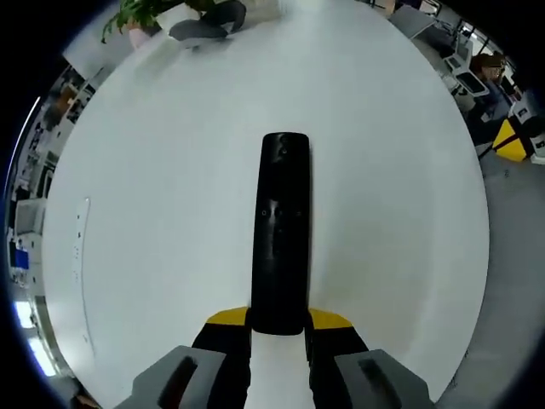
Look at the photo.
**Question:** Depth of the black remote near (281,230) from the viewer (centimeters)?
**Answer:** 11.6 centimeters or so.

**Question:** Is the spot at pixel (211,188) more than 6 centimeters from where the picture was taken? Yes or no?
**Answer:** Yes

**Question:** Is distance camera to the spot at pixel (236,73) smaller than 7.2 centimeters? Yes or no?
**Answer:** No

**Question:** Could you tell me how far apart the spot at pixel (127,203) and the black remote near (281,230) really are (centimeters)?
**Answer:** About 17.6 centimeters, straight-line.

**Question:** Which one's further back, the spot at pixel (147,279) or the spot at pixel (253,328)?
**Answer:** The spot at pixel (147,279) is the farther one.

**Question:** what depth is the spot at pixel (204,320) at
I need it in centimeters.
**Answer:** I'd say 12.3 centimeters.

